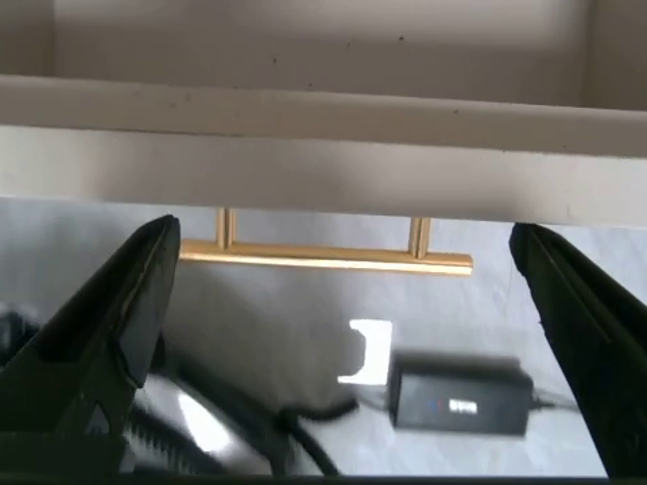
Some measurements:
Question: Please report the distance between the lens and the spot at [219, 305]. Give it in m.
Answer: 0.683 m

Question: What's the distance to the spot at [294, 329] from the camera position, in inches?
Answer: 27.2 in

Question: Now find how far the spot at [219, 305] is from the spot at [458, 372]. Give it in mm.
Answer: 385 mm

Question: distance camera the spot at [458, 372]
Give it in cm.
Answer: 68.5 cm

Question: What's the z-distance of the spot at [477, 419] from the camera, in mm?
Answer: 684 mm

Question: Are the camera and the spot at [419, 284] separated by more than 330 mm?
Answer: Yep

